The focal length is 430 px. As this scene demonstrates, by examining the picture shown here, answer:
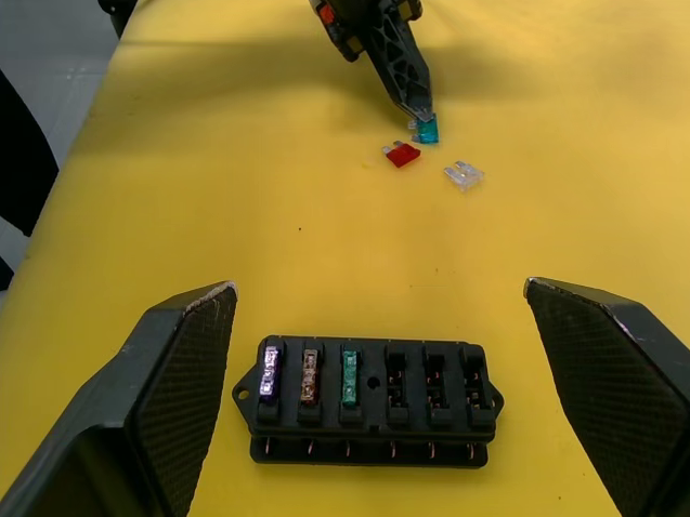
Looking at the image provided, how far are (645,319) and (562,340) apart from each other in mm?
19

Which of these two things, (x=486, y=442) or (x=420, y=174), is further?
(x=420, y=174)

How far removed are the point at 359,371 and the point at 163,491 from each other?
11.5cm

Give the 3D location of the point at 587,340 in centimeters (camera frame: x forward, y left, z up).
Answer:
(8.0, -4.6, -1.6)

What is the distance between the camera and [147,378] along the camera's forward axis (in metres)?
0.061

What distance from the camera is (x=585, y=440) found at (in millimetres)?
81

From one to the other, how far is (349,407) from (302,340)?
0.035 m

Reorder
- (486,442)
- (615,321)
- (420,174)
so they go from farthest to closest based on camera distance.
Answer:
(420,174) → (486,442) → (615,321)

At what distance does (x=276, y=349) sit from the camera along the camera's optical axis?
176mm

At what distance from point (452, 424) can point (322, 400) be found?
2.00 inches

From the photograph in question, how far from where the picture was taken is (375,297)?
215 mm

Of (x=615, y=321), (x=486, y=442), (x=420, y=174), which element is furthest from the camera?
(x=420, y=174)

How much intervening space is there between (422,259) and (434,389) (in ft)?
0.252

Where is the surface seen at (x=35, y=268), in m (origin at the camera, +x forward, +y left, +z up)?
(0.237, 0.176, -0.006)

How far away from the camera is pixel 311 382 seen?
0.167m

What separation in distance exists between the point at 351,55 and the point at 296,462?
247mm

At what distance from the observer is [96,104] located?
30.4 cm

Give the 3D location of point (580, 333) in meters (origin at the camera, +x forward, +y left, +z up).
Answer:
(0.082, -0.046, -0.015)

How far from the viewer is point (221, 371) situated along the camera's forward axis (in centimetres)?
9.2

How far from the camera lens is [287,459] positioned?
170 mm

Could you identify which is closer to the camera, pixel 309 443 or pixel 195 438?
pixel 195 438

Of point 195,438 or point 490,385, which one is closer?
point 195,438

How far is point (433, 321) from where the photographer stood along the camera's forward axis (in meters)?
0.208
